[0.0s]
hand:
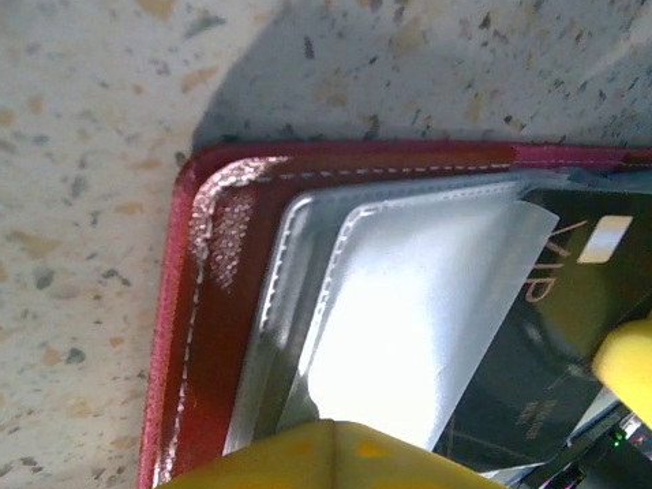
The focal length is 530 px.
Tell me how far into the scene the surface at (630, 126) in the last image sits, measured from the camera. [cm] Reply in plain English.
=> The range from the camera to the surface at (630, 126) in the last image is 11.5 cm.
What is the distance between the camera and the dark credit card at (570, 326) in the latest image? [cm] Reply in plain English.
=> The dark credit card at (570, 326) in the latest image sits 12.4 cm from the camera.
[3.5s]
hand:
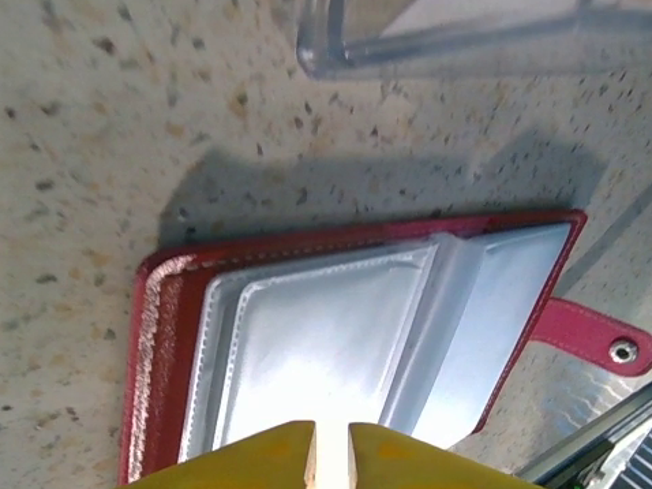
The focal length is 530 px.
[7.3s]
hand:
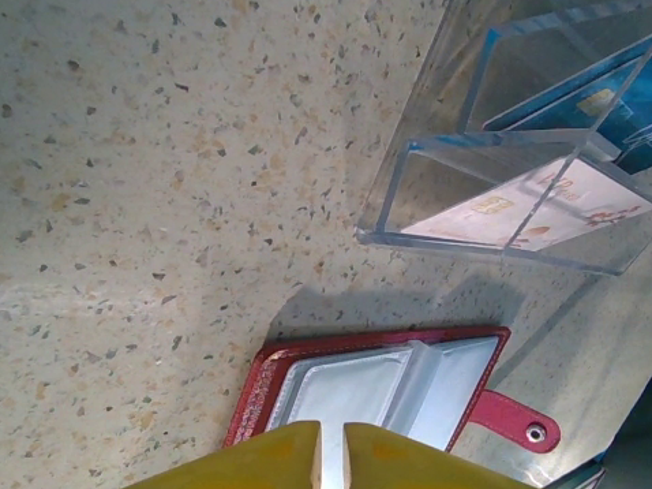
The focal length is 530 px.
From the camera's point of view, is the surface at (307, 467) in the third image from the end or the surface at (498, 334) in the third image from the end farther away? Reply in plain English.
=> Between the surface at (498, 334) in the third image from the end and the surface at (307, 467) in the third image from the end, the more distant from the lens is the surface at (498, 334) in the third image from the end.
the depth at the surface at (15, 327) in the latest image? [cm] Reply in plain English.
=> Seen from the camera, the surface at (15, 327) in the latest image lies at a depth of 10.9 cm.
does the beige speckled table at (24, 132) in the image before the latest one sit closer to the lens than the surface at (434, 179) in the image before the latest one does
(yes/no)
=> Yes
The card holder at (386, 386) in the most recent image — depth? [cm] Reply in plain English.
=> Seen from the camera, the card holder at (386, 386) in the most recent image lies at a depth of 20.2 cm.
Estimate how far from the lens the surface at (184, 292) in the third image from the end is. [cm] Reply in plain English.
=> The z-distance from the camera to the surface at (184, 292) in the third image from the end is 6.0 cm.
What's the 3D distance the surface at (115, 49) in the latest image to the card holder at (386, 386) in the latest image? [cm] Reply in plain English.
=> Straight-line distance, the surface at (115, 49) in the latest image to the card holder at (386, 386) in the latest image: 15.0 cm.
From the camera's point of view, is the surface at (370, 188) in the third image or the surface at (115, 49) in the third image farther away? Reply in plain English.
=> Given the surface at (115, 49) in the third image and the surface at (370, 188) in the third image, the farther one from the lens is the surface at (370, 188) in the third image.
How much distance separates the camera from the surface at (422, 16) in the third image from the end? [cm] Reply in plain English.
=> The surface at (422, 16) in the third image from the end sits 6.2 cm from the camera.
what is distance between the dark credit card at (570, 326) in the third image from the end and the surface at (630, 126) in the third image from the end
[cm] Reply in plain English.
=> A straight line from the dark credit card at (570, 326) in the third image from the end to the surface at (630, 126) in the third image from the end would be 4.6 cm long.
